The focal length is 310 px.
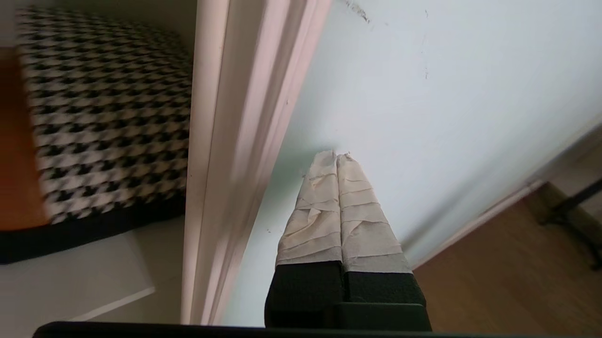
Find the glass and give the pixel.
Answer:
(423, 93)

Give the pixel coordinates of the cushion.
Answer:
[108,117]

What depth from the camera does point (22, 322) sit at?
0.980 feet

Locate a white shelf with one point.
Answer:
(70, 280)
